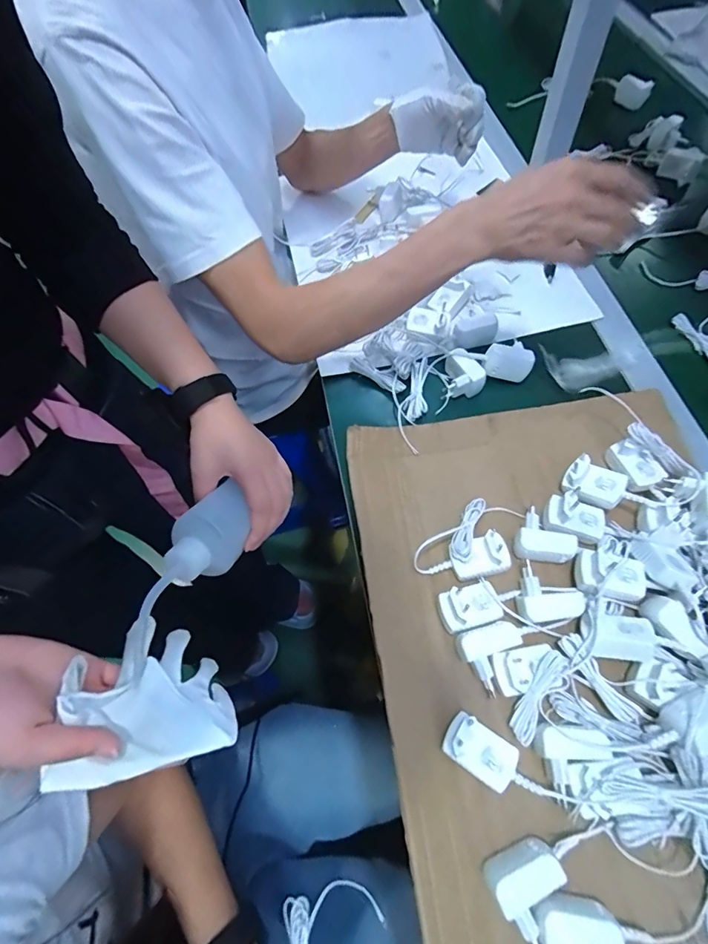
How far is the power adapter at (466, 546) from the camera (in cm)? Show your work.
Edge pixels: (412, 559), (511, 559)
Physical size ~ 11.0 cm
Size in pixels = 511 - 412 = 99 px
Focal length ~ 440 px
Distance = focal length * physical size / size in pixels = 440 * 11.0 / 99 = 48.9 cm
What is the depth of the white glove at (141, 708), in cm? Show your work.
Edge pixels: (40, 768), (234, 707)
Physical size ~ 15.1 cm
Size in pixels = sqrt((234 - 40)**2 + (768 - 707)**2) = 203 px
Distance = focal length * physical size / size in pixels = 440 * 15.1 / 203 = 32.7 cm
